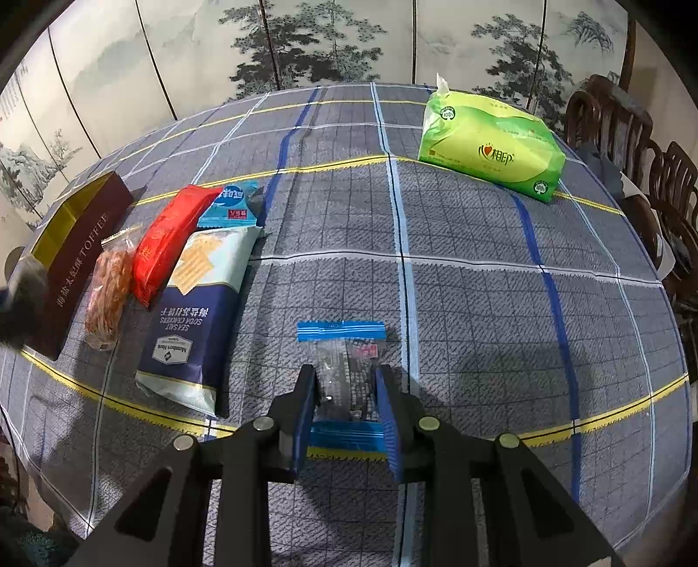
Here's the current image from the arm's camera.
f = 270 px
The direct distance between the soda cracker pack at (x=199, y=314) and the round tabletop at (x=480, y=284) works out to 6.5 inches.
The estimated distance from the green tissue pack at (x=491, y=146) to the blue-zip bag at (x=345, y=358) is 7.9 inches.
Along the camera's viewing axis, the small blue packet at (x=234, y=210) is 6.9 inches out.
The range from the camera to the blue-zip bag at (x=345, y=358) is 4.8 inches.
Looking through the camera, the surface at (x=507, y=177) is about 7.2 inches away.
